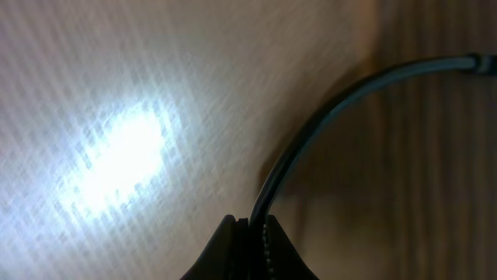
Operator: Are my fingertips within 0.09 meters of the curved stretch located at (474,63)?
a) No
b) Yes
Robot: a
